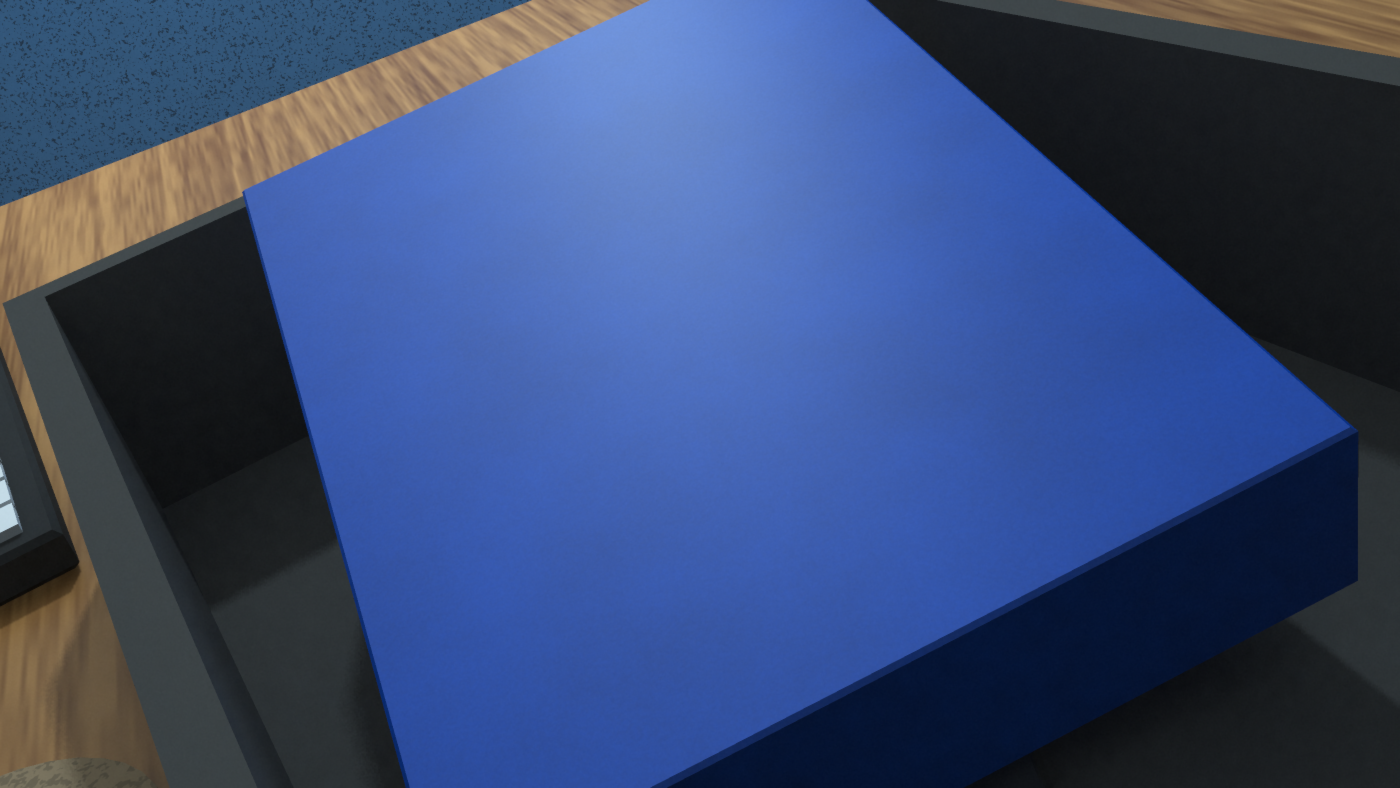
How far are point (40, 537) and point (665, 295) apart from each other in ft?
0.748

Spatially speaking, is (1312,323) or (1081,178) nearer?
(1312,323)

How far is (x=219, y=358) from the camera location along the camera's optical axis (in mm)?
447

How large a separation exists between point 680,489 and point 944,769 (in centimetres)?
6.4

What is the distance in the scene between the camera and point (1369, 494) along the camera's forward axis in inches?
12.16

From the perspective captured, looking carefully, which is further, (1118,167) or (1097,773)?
(1118,167)

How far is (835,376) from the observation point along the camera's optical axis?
278mm

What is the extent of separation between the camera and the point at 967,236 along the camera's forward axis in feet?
0.968

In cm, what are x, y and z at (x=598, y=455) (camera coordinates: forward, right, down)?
(28.1, -1.8, 1.1)

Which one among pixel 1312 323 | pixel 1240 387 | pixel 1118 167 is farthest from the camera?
pixel 1118 167

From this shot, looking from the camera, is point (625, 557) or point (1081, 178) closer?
point (625, 557)

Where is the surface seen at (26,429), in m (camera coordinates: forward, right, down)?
(0.516, -0.224, 0.012)

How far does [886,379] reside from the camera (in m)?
0.274

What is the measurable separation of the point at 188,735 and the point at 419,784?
0.036m

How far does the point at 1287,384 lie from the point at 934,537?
6.1 centimetres

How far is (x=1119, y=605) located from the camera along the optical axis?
242 mm

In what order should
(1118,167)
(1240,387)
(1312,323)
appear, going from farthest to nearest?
(1118,167), (1312,323), (1240,387)

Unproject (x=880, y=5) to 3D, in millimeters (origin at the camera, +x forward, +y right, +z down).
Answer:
(445, 52, -111)

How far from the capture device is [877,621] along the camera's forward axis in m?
0.237

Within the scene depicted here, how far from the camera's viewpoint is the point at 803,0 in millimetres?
375

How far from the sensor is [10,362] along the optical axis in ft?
1.985

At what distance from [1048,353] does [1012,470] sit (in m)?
0.027

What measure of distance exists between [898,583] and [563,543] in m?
0.061
